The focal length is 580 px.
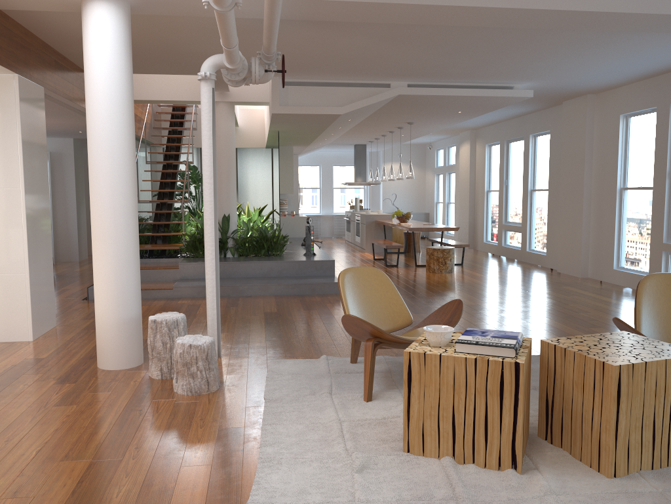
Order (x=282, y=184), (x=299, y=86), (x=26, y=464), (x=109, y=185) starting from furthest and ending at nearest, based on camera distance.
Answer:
(x=282, y=184) > (x=299, y=86) > (x=109, y=185) > (x=26, y=464)

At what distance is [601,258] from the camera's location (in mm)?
8436

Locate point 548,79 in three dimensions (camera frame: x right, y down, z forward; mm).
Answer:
(2718, -2192, 7406)

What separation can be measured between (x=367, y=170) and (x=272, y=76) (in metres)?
12.6

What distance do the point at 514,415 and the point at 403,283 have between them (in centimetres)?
565

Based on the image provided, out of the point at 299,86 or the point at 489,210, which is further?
the point at 489,210

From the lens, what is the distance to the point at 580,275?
878 cm

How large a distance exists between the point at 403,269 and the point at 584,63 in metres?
4.43

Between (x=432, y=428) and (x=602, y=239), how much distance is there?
668 cm

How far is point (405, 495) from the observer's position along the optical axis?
2439mm

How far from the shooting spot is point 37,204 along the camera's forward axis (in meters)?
5.23

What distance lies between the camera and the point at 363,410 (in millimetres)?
3403

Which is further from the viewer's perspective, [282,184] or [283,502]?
[282,184]

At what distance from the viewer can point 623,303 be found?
22.0ft

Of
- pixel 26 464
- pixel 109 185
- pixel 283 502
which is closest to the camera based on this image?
pixel 283 502

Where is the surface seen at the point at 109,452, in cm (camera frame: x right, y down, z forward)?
(-111, 99, 287)

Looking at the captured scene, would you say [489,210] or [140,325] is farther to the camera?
[489,210]

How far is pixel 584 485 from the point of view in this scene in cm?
252

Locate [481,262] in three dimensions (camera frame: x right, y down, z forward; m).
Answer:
(2.71, 0.20, 10.74)

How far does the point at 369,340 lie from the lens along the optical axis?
3.63 meters

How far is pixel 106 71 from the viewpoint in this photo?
13.2 ft

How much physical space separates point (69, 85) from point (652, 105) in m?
6.91

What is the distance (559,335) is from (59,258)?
9.45m
